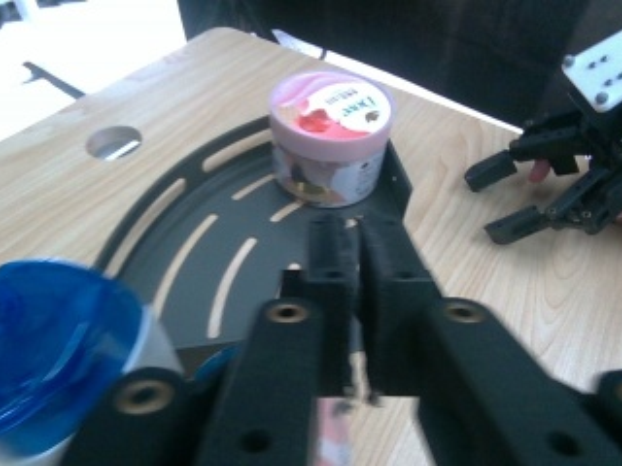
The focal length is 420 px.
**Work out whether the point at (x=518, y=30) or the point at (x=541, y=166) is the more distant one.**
the point at (x=518, y=30)

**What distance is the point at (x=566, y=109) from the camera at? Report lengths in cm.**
33.0 cm

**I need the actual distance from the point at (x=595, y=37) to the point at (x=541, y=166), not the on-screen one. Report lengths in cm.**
85.4 cm

